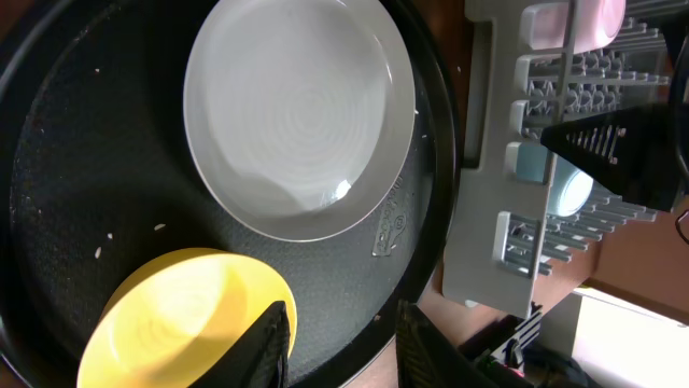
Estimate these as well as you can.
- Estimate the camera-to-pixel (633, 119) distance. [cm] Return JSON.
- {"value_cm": 24.5}
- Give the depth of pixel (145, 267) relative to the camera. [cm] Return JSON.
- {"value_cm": 20.3}
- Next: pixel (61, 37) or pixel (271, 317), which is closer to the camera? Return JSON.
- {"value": "pixel (271, 317)"}
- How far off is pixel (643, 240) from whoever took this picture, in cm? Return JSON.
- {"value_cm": 75.0}
